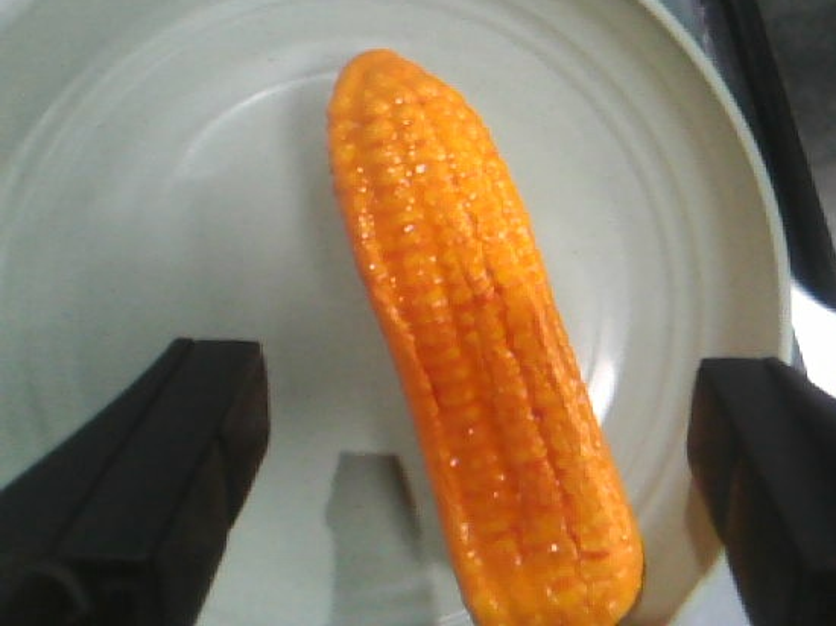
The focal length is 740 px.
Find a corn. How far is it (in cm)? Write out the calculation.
Location: (535, 511)
Edge pixels: (397, 369), (558, 315)
Span in the image = √((558 − 397)² + (369 − 315)²) = 170 px
True span ≈ 3.5 cm
Distance = focal length × true span / span in the image = 740 × 3.5 / 170 = 15.2 cm
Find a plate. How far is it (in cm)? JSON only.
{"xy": [167, 204], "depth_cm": 18.3}
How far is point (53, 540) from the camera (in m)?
0.068
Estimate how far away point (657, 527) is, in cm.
18.0
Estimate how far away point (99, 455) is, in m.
0.081
